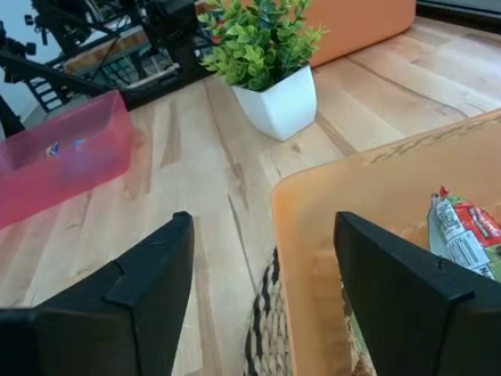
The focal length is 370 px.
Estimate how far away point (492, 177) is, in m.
0.225
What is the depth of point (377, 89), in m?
0.433
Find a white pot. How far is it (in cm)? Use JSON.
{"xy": [280, 108], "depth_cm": 38.6}
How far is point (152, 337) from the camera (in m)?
0.070
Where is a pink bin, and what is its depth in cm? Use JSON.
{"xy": [52, 161], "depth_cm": 47.0}
